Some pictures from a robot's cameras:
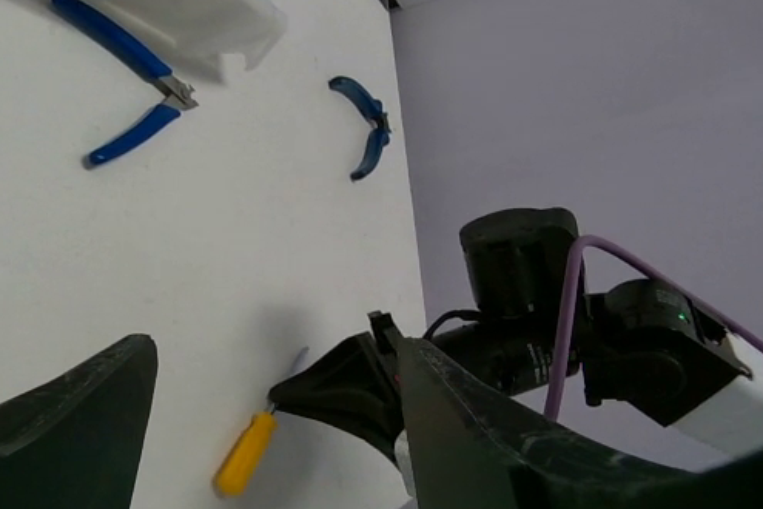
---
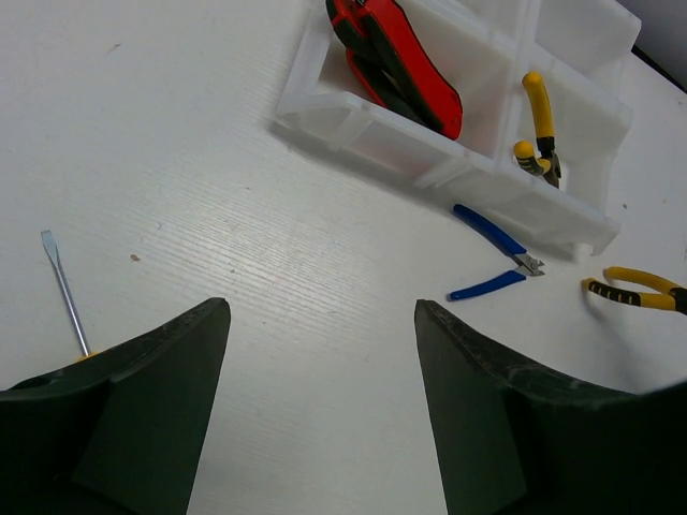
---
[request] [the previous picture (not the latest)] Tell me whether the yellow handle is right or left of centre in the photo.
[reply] left
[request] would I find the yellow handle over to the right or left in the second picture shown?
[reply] right
